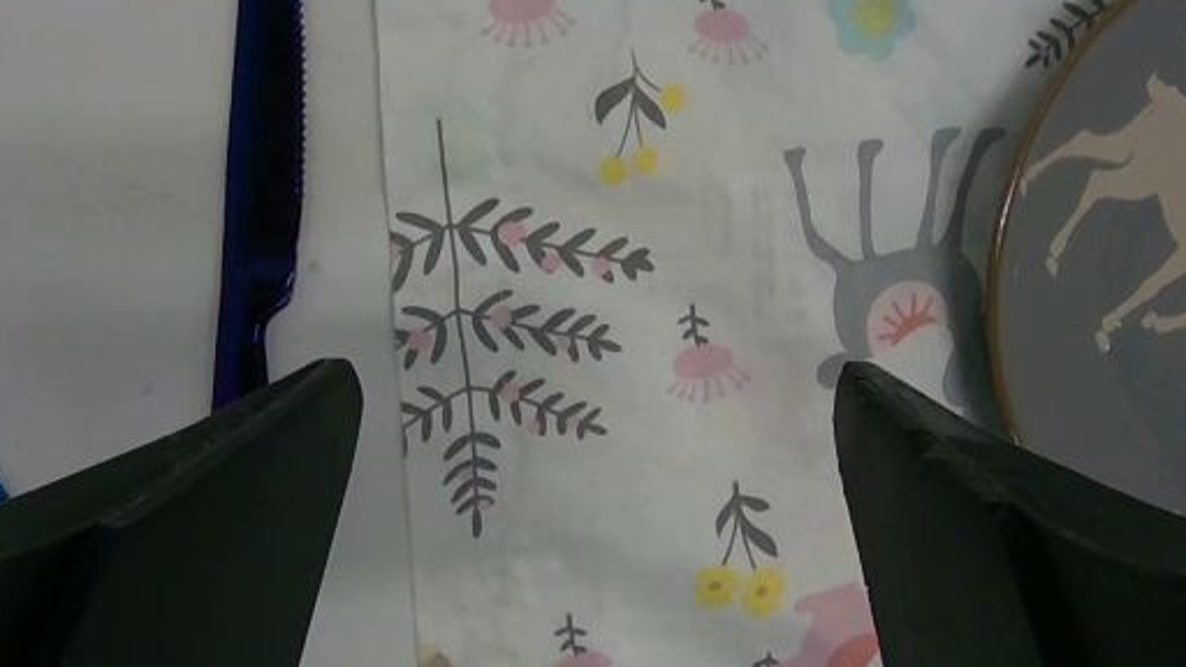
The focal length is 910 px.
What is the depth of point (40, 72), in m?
0.234
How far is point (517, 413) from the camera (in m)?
0.260
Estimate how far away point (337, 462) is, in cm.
14.3
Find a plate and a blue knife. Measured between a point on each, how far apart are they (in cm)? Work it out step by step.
Plate: at (1173, 292), depth: about 28.5 cm
Blue knife: at (267, 89), depth: about 24.2 cm
Difference in the image plane: about 27.6 cm
Depth difference = 28.5 - 24.2 = 4.3 cm
Distance = sqrt(difference in the image plane^2 + depth difference^2) = sqrt(27.6^2 + 4.3^2) = 27.9 cm
